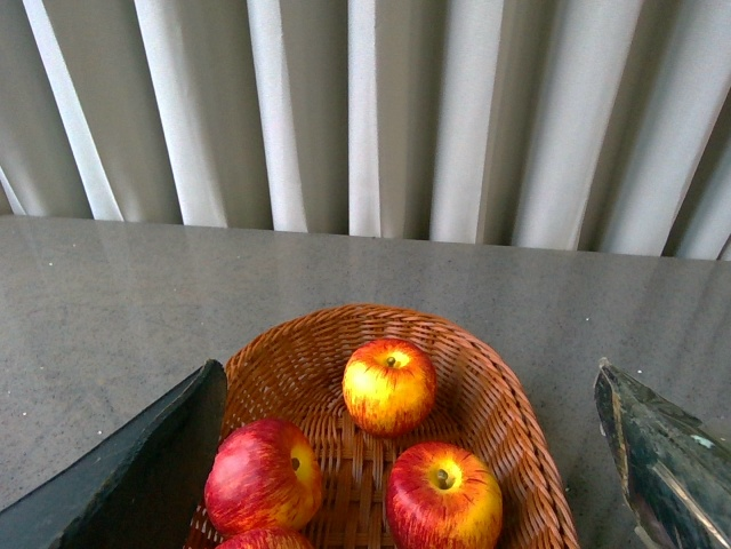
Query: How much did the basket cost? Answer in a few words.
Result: Can't tell from the photo.
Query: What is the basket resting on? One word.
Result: Table
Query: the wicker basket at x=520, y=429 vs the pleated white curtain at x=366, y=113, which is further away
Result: The pleated white curtain.
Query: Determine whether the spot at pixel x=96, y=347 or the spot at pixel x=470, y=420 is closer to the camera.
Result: The spot at pixel x=470, y=420.
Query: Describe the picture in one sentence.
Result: A brown wicker basket holding red and yellow apples sits on a speckled grey surface in front of a pleated pale curtain, with dark gripper fingers on either side.
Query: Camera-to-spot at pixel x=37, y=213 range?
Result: 77.0 cm.
